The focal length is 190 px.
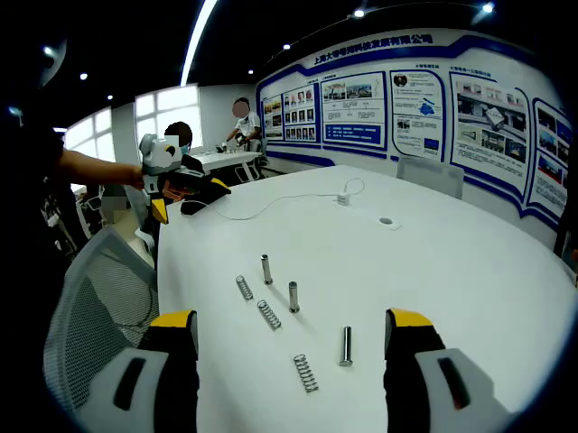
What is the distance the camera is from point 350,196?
2.326 feet

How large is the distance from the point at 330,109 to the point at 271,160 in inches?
91.61

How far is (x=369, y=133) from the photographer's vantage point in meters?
2.146

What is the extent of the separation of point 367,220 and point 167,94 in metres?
5.007

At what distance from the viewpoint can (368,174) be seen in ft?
3.457

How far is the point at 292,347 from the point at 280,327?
1.47 inches

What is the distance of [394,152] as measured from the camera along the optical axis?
6.403ft

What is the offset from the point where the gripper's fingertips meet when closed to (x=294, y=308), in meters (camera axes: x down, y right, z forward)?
(0.066, 0.000, 0.141)

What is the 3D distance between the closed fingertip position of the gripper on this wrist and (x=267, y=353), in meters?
0.139

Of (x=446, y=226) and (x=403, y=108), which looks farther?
(x=403, y=108)

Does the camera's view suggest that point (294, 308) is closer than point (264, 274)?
Yes

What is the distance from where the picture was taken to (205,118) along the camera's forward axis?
3736 mm

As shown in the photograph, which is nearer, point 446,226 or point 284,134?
point 446,226

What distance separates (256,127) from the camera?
8.238 feet

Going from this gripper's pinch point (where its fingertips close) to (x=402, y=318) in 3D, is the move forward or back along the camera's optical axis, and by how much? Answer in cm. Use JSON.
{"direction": "back", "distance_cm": 4.1}

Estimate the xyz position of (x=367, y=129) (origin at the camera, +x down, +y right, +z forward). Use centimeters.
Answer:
(-124.3, 98.2, 214.9)

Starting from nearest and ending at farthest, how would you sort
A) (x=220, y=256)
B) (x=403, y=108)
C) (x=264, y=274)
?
(x=264, y=274), (x=220, y=256), (x=403, y=108)

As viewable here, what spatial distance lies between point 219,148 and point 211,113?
5.179 feet

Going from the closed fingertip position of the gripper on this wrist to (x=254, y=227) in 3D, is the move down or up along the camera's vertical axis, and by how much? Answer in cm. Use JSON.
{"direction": "up", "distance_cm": 5.1}

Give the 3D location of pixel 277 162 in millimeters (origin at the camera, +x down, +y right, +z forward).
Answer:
(-1451, -347, 4356)

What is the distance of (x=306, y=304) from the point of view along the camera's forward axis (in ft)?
0.924

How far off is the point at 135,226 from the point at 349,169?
324.3cm

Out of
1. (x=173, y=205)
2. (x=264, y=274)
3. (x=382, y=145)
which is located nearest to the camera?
(x=264, y=274)

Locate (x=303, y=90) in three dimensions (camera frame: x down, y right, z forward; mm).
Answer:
(-2367, 205, 2782)

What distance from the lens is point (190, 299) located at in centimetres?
28.8

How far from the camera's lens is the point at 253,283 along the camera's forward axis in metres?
0.329

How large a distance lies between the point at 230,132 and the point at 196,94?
4.594 ft
